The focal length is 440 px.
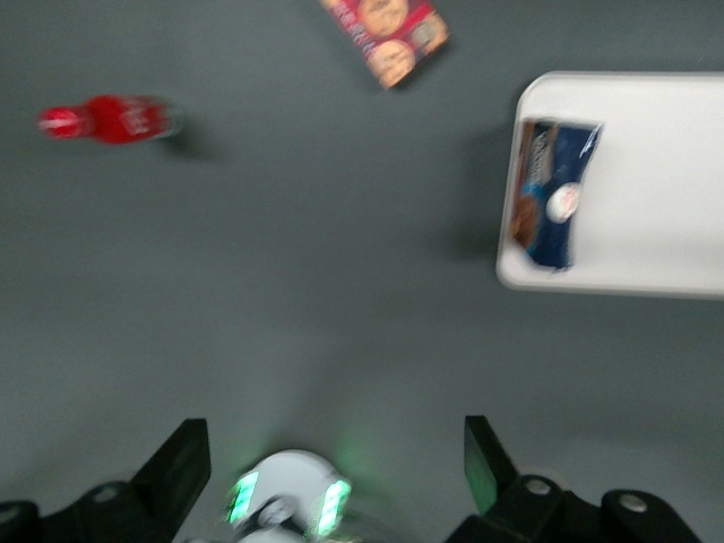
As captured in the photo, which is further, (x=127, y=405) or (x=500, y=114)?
(x=127, y=405)

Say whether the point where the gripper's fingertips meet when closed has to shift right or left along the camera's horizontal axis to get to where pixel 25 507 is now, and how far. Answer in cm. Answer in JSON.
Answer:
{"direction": "left", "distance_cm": 6.5}

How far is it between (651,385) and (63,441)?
924mm

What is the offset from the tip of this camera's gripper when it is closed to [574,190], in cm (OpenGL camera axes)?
(22.1, 13.9, -27.3)

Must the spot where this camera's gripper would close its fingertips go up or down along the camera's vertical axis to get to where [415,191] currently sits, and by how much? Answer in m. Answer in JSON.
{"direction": "up", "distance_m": 0.159}

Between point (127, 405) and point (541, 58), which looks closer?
point (541, 58)

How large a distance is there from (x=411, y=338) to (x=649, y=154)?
37.5 cm

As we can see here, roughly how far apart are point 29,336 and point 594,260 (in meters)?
0.81

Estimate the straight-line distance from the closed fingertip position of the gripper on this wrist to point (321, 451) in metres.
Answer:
0.59

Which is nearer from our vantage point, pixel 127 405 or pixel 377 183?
pixel 377 183

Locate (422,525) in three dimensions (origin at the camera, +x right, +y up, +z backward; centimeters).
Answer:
(9.7, -41.9, -73.6)

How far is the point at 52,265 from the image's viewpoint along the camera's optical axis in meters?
0.61

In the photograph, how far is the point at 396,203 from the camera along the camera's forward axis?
0.55 meters

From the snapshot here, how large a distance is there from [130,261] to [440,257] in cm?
42.9

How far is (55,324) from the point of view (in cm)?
64.3

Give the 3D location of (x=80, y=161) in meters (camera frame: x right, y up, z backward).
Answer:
(-0.365, 0.149, -0.559)

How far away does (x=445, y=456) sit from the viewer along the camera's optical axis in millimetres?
685

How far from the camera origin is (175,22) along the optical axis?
1.634 ft

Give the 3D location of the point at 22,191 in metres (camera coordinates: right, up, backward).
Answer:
(-0.451, 0.113, -0.573)

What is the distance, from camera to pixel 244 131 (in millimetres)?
537

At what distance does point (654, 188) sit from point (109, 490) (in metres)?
0.60

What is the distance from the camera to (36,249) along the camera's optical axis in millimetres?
601

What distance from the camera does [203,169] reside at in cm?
55.6

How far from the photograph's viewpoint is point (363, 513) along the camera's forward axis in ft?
2.43

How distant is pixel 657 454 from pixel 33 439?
3.263 ft
